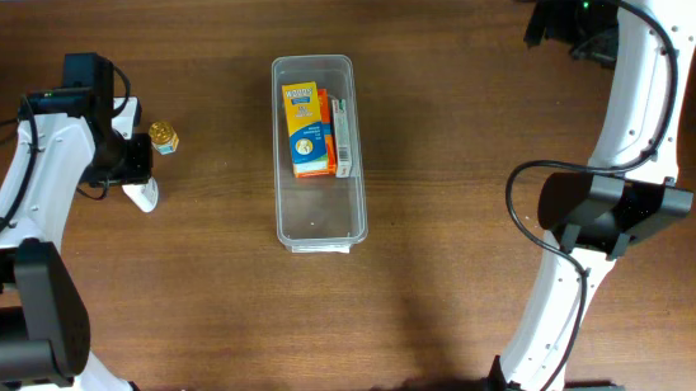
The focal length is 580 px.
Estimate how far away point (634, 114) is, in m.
0.53
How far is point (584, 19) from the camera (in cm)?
67.8
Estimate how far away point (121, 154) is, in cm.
74.6
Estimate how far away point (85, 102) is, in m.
0.61
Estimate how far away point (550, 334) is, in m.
0.65
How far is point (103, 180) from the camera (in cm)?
77.9
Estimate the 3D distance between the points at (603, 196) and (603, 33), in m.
0.24
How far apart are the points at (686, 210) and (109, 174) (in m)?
0.64
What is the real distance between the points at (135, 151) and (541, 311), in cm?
54.1
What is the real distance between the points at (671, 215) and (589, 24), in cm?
25.2
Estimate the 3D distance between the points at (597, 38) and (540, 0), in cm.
9.3
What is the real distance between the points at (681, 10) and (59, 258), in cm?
58.7
